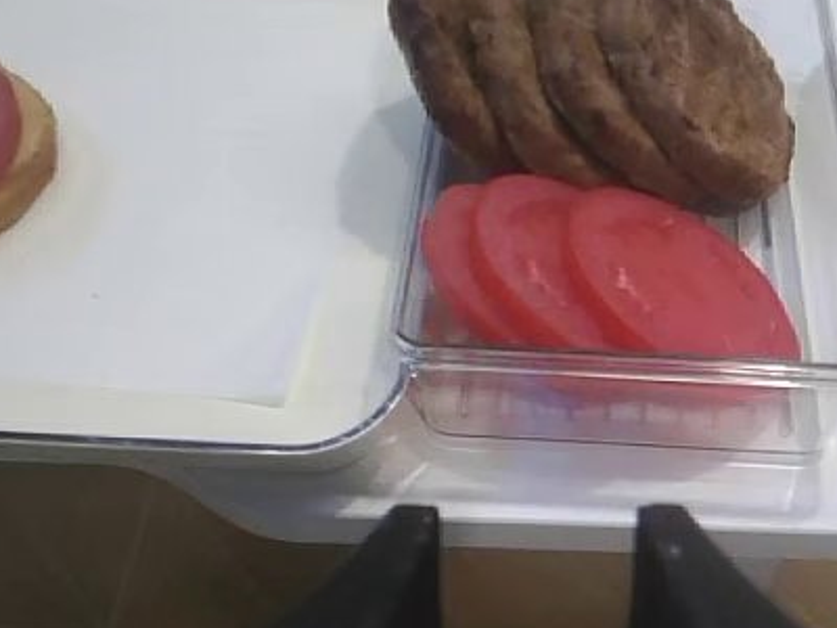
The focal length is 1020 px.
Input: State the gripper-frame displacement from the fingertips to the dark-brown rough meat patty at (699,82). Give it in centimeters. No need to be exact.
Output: right by 6, then up by 3, then forward by 25
